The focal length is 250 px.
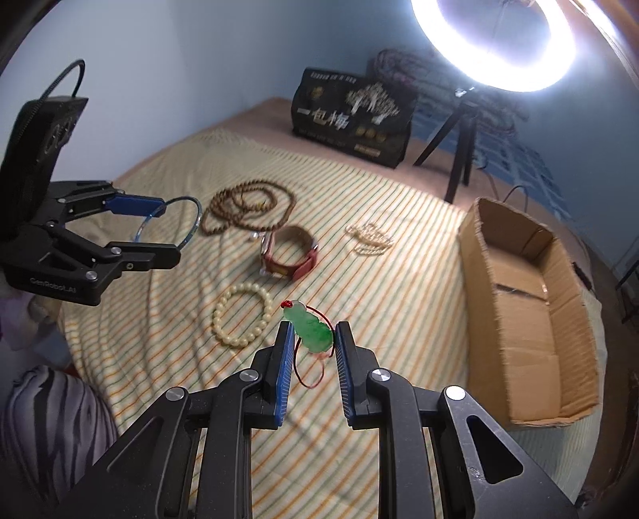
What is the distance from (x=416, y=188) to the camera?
14.38 inches

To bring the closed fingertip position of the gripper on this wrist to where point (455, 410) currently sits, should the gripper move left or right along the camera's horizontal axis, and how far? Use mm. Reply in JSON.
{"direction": "right", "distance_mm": 40}

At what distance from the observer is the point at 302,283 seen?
236mm

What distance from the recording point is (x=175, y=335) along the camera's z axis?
0.196m

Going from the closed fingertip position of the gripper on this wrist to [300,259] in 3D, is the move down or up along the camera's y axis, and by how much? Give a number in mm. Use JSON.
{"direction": "up", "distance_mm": 43}

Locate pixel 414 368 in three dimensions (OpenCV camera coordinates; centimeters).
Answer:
(8.6, 8.9, 18.5)

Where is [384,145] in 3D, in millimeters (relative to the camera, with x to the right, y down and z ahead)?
(121, -206, 375)

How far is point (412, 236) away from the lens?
0.286 metres

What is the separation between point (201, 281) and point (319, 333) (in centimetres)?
16.7

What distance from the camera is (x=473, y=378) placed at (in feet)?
0.542

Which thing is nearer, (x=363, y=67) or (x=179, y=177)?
(x=179, y=177)

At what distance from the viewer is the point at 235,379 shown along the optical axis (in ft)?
0.242

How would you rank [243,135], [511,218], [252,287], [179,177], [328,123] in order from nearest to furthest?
[252,287]
[511,218]
[179,177]
[328,123]
[243,135]

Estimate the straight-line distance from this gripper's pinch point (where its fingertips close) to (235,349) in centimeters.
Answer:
10.0

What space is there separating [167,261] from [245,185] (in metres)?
0.218

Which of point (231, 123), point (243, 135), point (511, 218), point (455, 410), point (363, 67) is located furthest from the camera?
point (363, 67)

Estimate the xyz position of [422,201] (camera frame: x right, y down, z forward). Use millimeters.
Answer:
(162, -96, 334)

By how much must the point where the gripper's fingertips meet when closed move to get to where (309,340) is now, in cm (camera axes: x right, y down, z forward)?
(-0.4, 0.0, -1.4)

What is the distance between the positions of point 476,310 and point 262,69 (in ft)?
2.428

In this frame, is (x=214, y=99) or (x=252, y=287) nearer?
(x=252, y=287)

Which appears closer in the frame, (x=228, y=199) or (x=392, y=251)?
(x=392, y=251)

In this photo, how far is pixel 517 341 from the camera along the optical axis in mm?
190

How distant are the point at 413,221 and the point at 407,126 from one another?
0.183m

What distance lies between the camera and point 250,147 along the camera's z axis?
1.345ft

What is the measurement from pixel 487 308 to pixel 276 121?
1.870 feet

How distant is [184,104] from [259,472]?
0.649 metres

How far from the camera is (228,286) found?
0.232 meters
